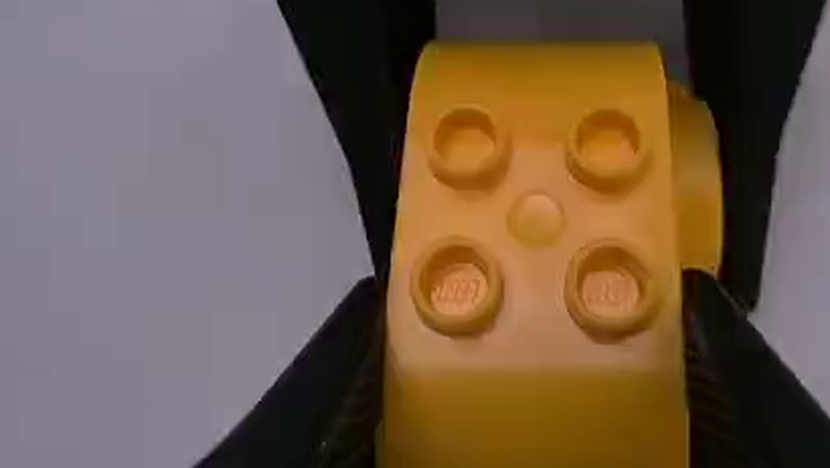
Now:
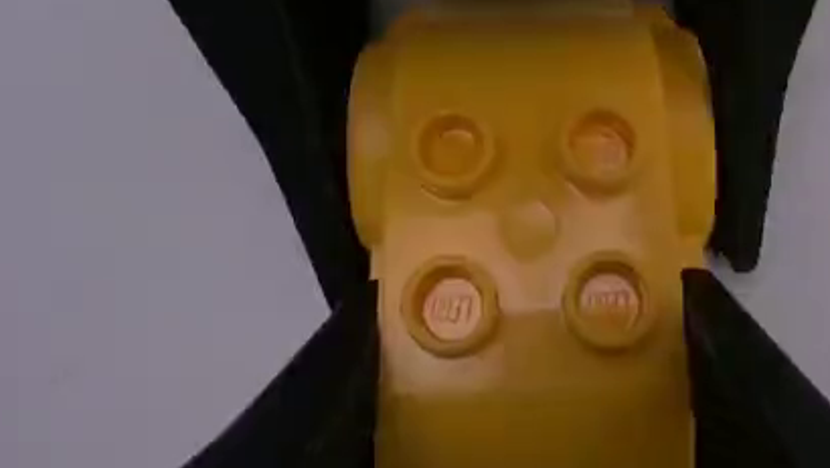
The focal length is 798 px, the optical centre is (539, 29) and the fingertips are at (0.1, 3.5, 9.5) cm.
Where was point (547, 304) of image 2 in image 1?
[549, 288]
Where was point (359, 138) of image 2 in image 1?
[405, 158]
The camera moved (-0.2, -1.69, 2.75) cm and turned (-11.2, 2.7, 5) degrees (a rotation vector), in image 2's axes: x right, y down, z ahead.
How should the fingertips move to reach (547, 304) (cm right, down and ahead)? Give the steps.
Same point in image 1: (549, 288)
Lens distortion: small
With the camera's turn undone = (549, 288) rotated by (11.2, -2.7, -5) degrees = (527, 124)
Disparity in y = 124 - 304 = -180 px
Pixels from centre = 124 - 29 = 95 px
Depth = (focal length * move down - pixels from centre * move ahead) / disparity = (798 * (-1.69) - 95 * 2.75) / (-180) = (-1348.62 - 261.25) / (-180) = -1609.87 / (-180) = 8.9 cm
Right of the camera = (x - centre x) * depth / focal length = (547 - 539) * 8.9 / 798 = 0.1 cm
Down from the camera = (y - centre y) * depth / focal length = (304 - 29) * 8.9 / 798 = 3.1 cm
From the fingertips = (right, down, depth) - fingertips = (0.1, 3.1, 8.9) - (0.1, 3.5, 9.5) = (0.0, -0.4, -0.6) cm
Between the fingers? yes
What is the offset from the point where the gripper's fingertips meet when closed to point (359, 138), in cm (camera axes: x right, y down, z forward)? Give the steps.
Same point in image 1: (405, 158)
Lens distortion: small
With the camera's turn undone = (405, 158) rotated by (11.2, -2.7, -5) degrees = (373, 14)
Disparity in y = 14 - 138 = -124 px
Pixels from centre = 14 - 29 = -15 px
Depth = (focal length * move down - pixels from centre * move ahead) / disparity = (798 * (-1.69) - (-15) * 2.75) / (-124) = (-1348.62 - (-41.25)) / (-124) = -1307.37 / (-124) = 10.5 cm
Right of the camera = (x - centre x) * depth / focal length = (359 - 539) * 10.5 / 798 = -2.4 cm
Down from the camera = (y - centre y) * depth / focal length = (138 - 29) * 10.5 / 798 = 1.4 cm
From the fingertips = (right, down, depth) - fingertips = (-2.4, 1.4, 10.5) - (0.1, 3.5, 9.5) = (-2.5, -2.1, 1.0) cm
Between the fingers? no
